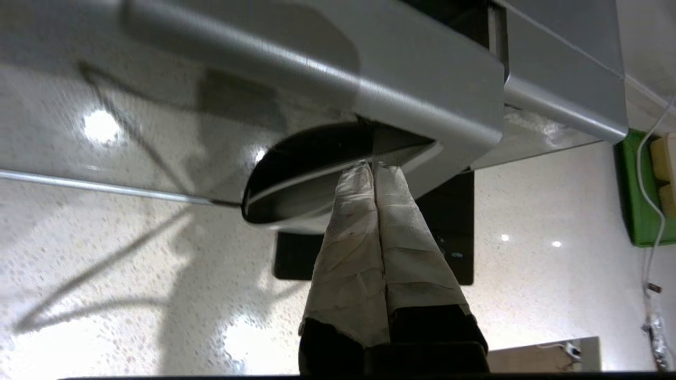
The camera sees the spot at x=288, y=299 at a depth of 367mm.
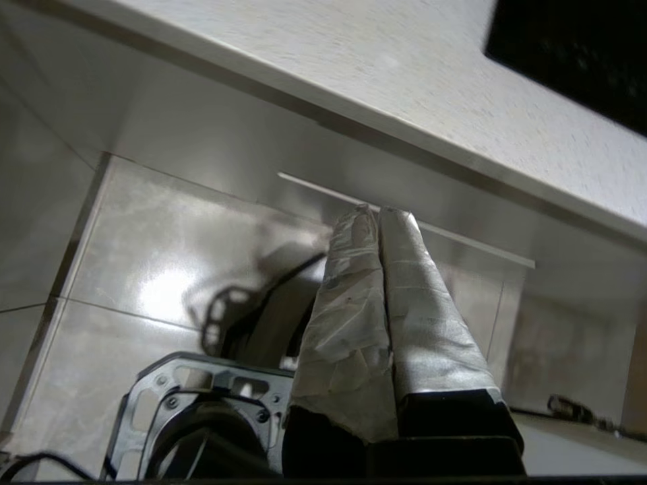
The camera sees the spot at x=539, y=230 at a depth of 593mm.
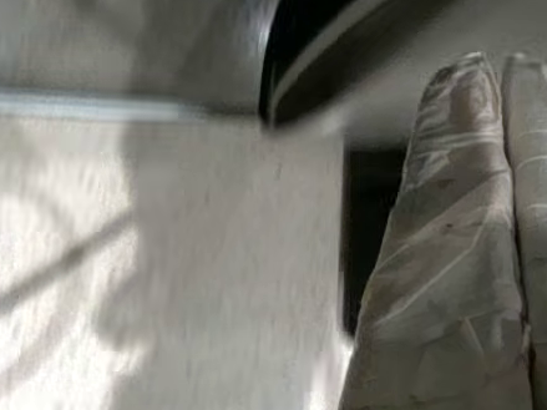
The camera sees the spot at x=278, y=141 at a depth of 361mm.
